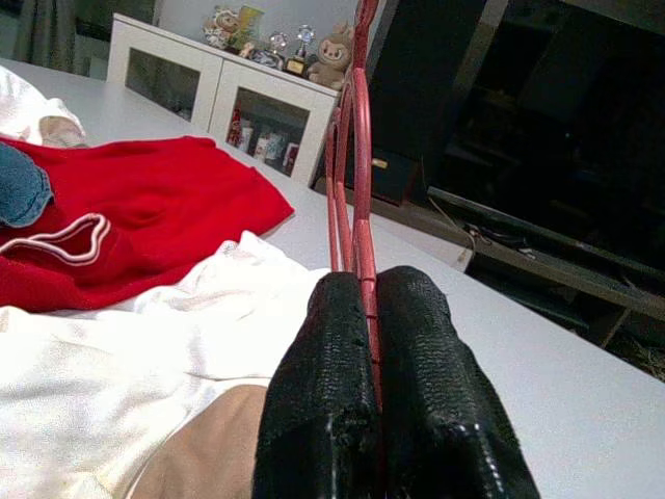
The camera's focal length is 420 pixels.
Input: Report the depth value at the spot at pixel (259, 297). Report lengths in cm.
Output: around 36.5 centimetres
Input: Is it the case that the spot at pixel (333, 375) lies farther from the camera than the spot at pixel (54, 419)?
Output: no
Input: How much distance separates the camera from the spot at pixel (168, 258)? Report lengths in cm.
Output: around 36.9 centimetres
Input: What is the depth value of the spot at pixel (223, 95)? Report lengths in cm.
Output: around 133.2 centimetres
Input: Looking at this photo, what's the depth of the spot at pixel (84, 345)? Report lengths in cm.
Output: around 22.3 centimetres
Input: please estimate depth for the spot at pixel (192, 281)
Report lengths in cm.
Output: around 35.8 centimetres
Input: If you stretched a string from the spot at pixel (192, 281) straight to the spot at pixel (259, 297), how long would it be? Report lengths in cm.
Output: around 5.8 centimetres
